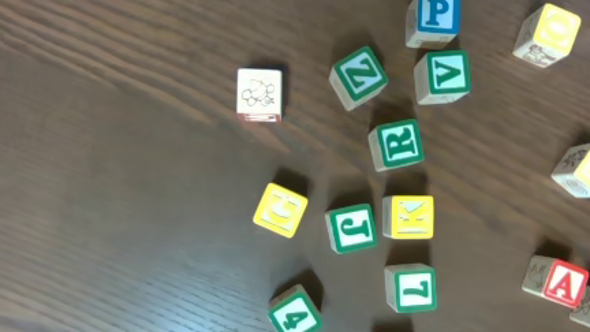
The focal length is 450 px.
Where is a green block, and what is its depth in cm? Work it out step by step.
Position in the image: (351, 224)
Edge pixels: (329, 233), (375, 224)
Size in the image = √((375 − 329)² + (233 − 224)²) = 47 px
Physical size ≈ 3.2 cm
Depth = focal length × physical size ÷ size in the image = 450 × 3.2 ÷ 47 = 30.6 cm
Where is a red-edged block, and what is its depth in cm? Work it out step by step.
Position in the image: (566, 282)
Edge pixels: (559, 302), (572, 265)
Size in the image = √((572 − 559)² + (302 − 265)²) = 39 px
Physical size ≈ 2.9 cm
Depth = focal length × physical size ÷ size in the image = 450 × 2.9 ÷ 39 = 33.5 cm
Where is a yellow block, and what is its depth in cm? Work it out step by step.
Position in the image: (277, 213)
Edge pixels: (259, 202), (301, 219)
Size in the image = √((301 − 259)² + (219 − 202)²) = 45 px
Physical size ≈ 3.1 cm
Depth = focal length × physical size ÷ size in the image = 450 × 3.1 ÷ 45 = 31.0 cm
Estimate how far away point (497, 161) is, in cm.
34.7
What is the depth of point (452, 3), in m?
0.309
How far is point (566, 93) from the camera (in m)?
0.349
